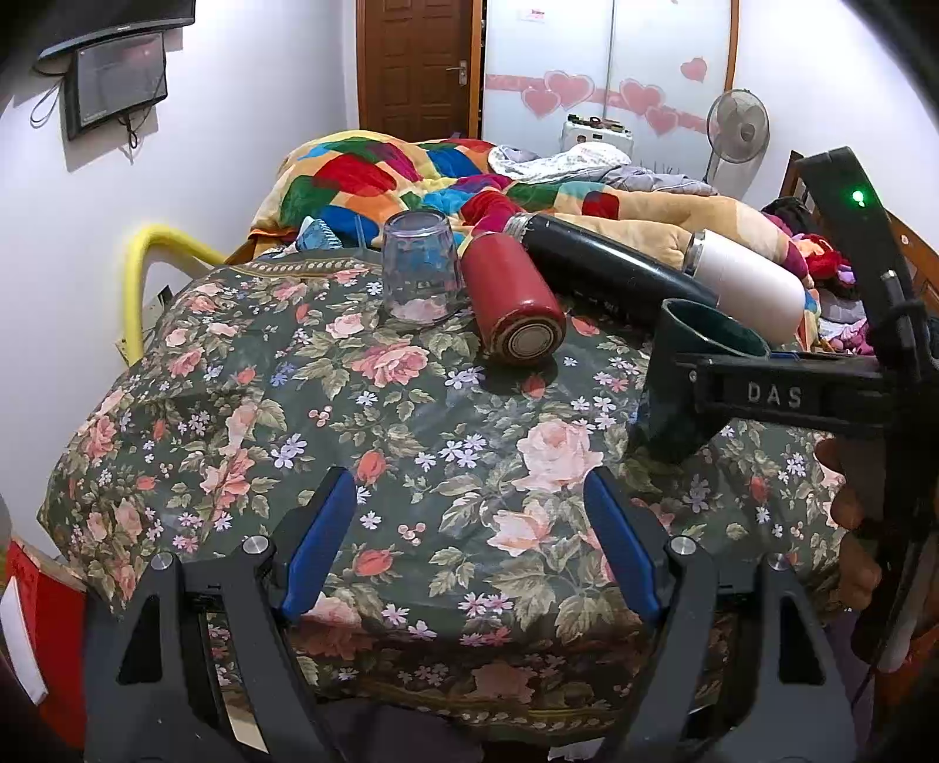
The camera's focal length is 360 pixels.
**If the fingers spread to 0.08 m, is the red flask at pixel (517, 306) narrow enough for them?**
Yes

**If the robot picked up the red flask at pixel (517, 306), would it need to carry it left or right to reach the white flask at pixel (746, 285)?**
right

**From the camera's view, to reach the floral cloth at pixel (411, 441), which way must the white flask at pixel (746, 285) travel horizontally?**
left

